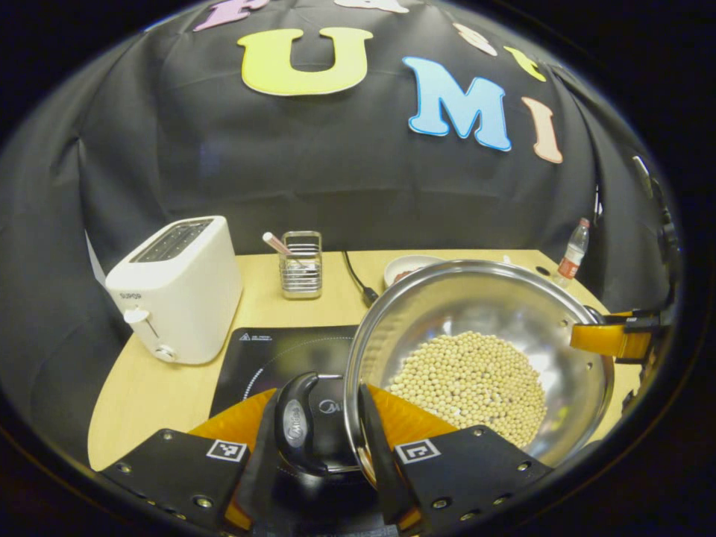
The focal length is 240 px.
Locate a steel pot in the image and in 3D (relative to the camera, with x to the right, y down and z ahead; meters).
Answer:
(481, 306), at (0.150, 0.051, 0.257)

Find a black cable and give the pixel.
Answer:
[360, 280]

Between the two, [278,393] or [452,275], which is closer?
[278,393]

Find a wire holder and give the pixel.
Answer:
(301, 265)

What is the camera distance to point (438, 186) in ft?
2.07

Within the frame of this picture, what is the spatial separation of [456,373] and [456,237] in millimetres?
619

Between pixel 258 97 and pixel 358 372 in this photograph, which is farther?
pixel 258 97

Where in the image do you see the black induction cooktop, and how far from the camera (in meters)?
[279,350], 0.274 meters

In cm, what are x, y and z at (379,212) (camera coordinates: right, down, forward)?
(6.2, -17.4, 64.3)

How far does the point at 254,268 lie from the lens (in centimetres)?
54.3

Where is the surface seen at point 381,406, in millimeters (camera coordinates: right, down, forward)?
(15, 83, 108)

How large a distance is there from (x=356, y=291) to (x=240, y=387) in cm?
32.7

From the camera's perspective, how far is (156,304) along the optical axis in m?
0.19

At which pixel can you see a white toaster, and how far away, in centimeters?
[175, 287], 20.2 centimeters

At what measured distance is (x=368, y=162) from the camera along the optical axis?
0.56m

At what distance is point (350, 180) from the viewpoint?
0.57 m

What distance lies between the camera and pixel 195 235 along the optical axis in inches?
11.63

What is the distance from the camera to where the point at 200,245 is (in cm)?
26.5

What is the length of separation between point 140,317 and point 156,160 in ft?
1.62

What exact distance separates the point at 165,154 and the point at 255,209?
1.009ft

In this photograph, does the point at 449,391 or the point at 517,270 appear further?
the point at 517,270

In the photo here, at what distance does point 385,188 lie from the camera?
1.988 feet
